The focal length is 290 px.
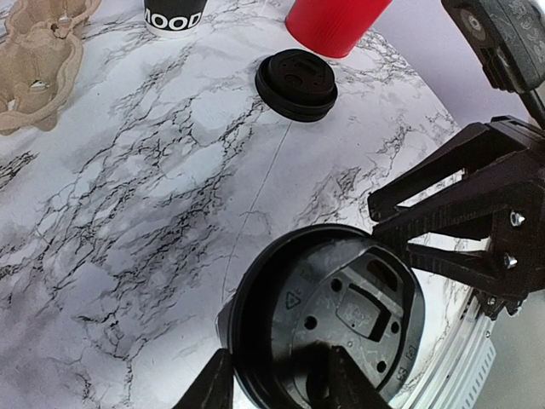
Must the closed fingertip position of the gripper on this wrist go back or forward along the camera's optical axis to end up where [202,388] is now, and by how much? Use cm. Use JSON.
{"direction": "back", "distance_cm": 2.7}

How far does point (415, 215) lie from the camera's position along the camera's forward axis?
10.8cm

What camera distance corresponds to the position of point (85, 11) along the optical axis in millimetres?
182

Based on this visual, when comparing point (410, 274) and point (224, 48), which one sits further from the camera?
point (224, 48)

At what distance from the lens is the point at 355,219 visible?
269mm

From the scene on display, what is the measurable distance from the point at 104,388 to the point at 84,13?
0.311m

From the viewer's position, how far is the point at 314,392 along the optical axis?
8.4 centimetres

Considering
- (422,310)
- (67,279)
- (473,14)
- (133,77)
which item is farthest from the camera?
(133,77)

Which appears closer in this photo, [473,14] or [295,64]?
[473,14]

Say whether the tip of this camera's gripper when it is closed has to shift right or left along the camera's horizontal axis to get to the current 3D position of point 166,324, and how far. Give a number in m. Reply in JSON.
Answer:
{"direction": "left", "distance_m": 0.078}

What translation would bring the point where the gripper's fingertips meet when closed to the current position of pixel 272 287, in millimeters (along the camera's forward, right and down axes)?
(2, -3, -27)

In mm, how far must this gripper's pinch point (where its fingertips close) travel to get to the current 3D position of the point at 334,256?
42

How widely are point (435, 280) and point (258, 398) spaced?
275 mm

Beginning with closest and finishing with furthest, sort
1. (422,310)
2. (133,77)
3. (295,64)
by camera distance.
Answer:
(422,310) → (133,77) → (295,64)

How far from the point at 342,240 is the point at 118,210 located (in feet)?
0.544

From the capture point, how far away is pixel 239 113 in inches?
10.25

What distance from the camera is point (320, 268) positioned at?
98 millimetres

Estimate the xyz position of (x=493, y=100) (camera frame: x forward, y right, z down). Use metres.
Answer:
(0.407, 0.404, -0.204)

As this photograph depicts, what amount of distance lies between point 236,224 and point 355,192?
0.127 m

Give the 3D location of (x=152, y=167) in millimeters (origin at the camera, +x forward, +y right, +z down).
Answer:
(212, -100, -34)

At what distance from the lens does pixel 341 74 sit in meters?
0.343

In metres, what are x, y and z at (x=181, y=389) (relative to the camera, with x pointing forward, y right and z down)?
(0.166, -0.067, 0.125)

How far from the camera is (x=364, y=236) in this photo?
12.2 centimetres

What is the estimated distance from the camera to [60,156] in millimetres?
183

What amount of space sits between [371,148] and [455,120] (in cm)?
32.2

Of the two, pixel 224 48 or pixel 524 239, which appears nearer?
pixel 524 239

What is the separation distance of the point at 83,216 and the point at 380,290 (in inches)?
7.84
